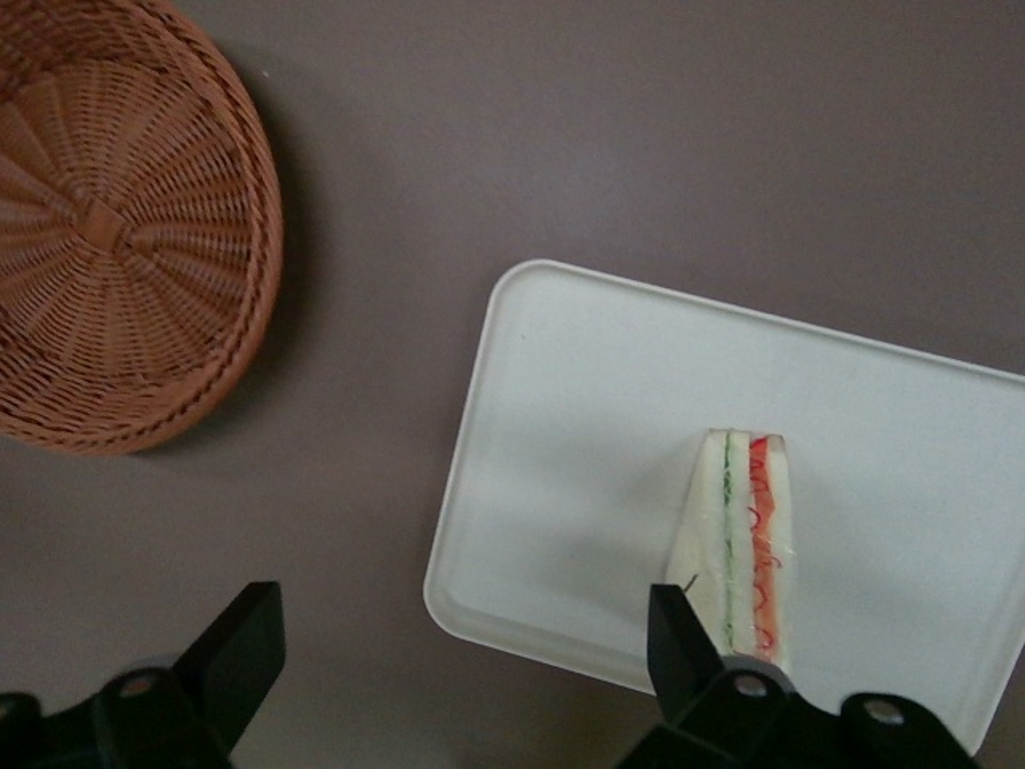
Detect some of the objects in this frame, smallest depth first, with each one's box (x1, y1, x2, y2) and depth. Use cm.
- sandwich: [666, 429, 793, 673], 35.0 cm
- white rectangular tray: [424, 261, 1025, 751], 40.5 cm
- brown wicker basket: [0, 0, 282, 453], 41.3 cm

